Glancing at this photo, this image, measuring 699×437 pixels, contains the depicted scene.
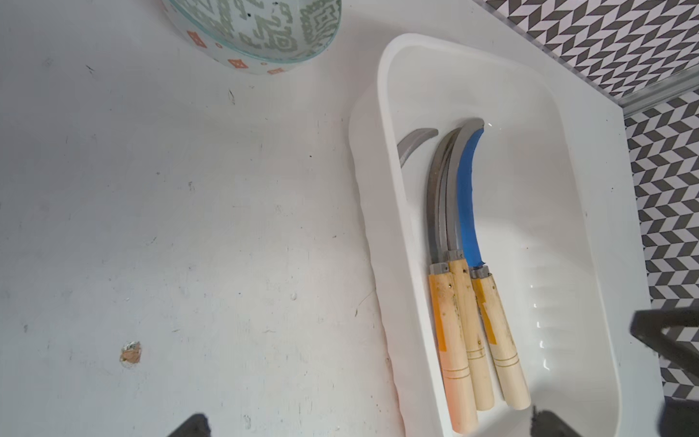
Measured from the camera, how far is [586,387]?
338 millimetres

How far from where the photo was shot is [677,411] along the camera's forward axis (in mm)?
121

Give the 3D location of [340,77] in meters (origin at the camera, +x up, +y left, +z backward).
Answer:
(0.116, 0.007, -0.294)

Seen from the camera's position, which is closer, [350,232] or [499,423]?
[350,232]

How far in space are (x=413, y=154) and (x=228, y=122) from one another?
0.18m

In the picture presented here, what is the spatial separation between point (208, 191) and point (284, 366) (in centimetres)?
12.2

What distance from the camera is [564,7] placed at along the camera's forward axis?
48.5 cm

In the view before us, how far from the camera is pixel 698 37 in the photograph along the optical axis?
549 millimetres

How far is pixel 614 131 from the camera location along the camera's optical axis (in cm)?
64.7

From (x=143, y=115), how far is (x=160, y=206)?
5.4 centimetres

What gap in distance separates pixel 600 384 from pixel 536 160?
0.24 m

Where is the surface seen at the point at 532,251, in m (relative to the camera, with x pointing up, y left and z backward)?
(-0.037, -0.215, -0.377)

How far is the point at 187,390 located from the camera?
0.19 metres

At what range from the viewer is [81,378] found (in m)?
0.17

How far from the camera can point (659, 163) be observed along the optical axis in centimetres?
65.0

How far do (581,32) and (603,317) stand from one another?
0.43m

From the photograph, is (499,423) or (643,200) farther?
(643,200)

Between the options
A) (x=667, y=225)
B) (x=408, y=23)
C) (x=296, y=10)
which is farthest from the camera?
(x=667, y=225)

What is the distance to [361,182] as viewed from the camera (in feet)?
0.86

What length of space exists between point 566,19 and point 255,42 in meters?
0.50

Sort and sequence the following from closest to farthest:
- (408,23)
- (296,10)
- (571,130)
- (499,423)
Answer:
(296,10) < (499,423) < (408,23) < (571,130)

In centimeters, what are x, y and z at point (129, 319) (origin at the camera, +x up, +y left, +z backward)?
(-5.3, 12.2, -18.0)

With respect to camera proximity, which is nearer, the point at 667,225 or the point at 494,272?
the point at 494,272
